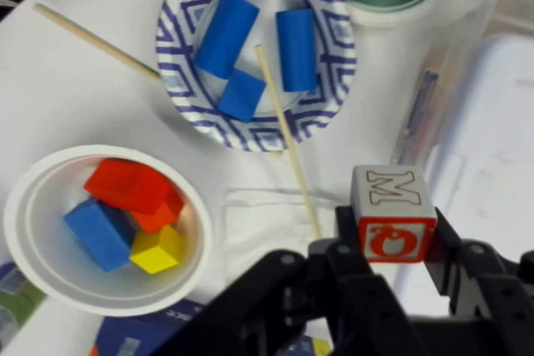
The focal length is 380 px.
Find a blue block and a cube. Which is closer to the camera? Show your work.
Blue block: pixel (96, 221), depth ≈ 32.2 cm
Cube: pixel (390, 201), depth ≈ 14.9 cm
Depths: 14.9 < 32.2
Closer to the camera: cube
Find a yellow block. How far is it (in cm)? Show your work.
Location: (159, 247)
Edge pixels: (153, 232), (162, 270)
Size in pixels = √((162 - 153)² + (270 - 232)²) = 39 px
Actual size ≈ 3.6 cm
Depth = focal length × actual size / size in pixels = 380 × 3.6 / 39 = 35.1 cm
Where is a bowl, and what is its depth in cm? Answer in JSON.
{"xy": [122, 293], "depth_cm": 34.2}
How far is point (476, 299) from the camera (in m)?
0.10
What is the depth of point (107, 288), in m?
0.34
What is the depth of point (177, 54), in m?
0.29
